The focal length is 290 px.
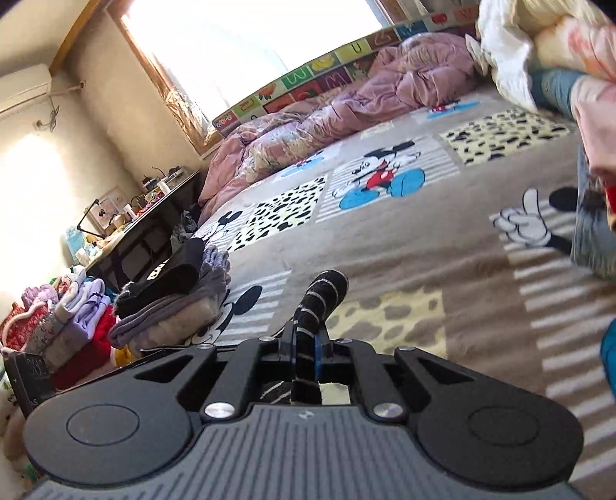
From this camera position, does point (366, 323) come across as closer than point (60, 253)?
Yes

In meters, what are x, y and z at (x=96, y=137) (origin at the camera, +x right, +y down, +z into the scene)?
(-1.737, -1.020, 1.777)

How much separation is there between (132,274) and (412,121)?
2004 mm

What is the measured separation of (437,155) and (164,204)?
2.019 metres

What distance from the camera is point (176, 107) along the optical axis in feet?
5.319

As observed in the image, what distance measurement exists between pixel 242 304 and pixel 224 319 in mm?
39

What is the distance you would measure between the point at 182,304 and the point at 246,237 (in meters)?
0.331

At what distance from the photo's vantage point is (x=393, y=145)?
0.751 m

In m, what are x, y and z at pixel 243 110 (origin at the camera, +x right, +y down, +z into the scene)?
(-0.362, -0.895, 1.529)

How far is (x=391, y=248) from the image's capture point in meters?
0.377

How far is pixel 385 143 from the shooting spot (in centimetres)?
81.3

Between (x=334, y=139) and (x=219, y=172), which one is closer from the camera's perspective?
(x=334, y=139)

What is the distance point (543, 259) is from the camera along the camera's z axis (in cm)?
22.0

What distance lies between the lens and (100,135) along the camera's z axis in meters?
1.813

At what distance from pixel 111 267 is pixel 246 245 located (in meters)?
1.229

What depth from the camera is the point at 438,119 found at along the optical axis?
76.5 centimetres

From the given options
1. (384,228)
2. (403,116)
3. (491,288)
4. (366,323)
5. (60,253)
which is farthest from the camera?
(60,253)

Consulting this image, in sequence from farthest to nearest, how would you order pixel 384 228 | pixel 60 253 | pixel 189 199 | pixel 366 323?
pixel 189 199 > pixel 60 253 > pixel 384 228 > pixel 366 323

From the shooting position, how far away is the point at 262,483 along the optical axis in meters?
0.037

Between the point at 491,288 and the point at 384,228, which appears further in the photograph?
the point at 384,228

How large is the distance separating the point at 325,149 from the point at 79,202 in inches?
70.79

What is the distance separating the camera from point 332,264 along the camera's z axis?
42.3 cm

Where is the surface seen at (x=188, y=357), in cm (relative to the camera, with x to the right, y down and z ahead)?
(-3.7, 3.1, 8.3)
